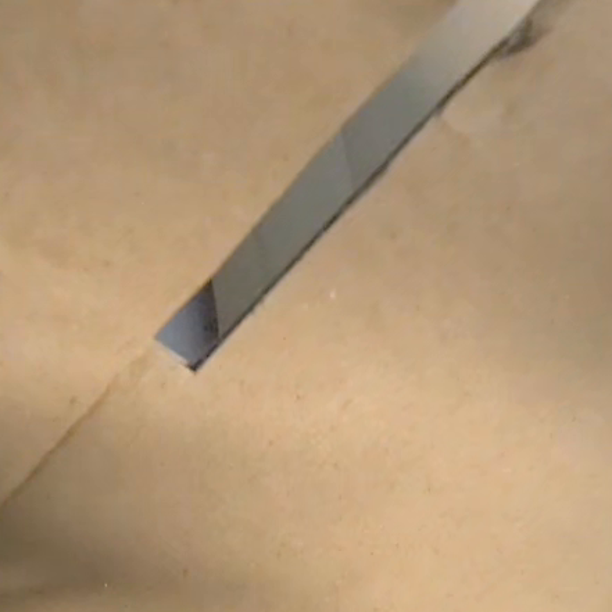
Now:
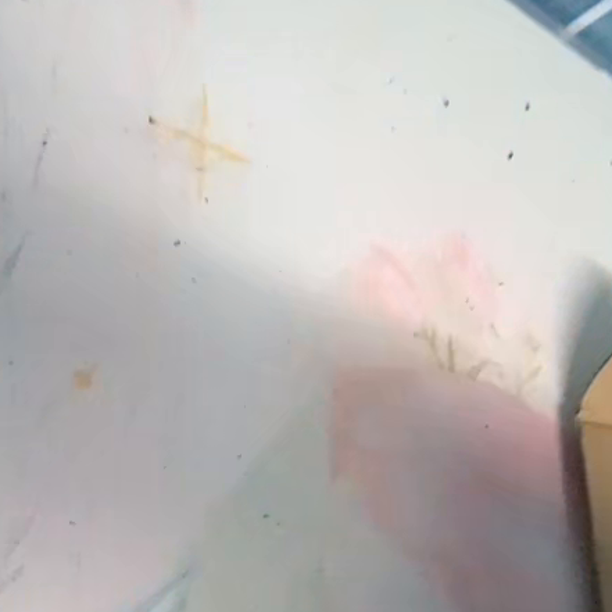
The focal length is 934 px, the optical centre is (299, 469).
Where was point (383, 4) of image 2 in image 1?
out of view
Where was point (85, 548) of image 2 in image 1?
out of view
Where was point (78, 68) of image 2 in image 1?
out of view
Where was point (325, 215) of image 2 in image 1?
out of view
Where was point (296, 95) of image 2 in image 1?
out of view
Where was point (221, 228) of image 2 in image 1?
out of view
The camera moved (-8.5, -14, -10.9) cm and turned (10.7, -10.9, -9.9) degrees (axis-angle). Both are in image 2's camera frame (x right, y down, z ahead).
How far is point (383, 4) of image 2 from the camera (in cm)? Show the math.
Match in image 1: out of view, so can't triangulate
Estimated depth ≈ 30.9 cm
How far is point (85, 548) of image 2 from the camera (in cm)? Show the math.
Match in image 1: out of view, so can't triangulate
Estimated depth ≈ 21.0 cm
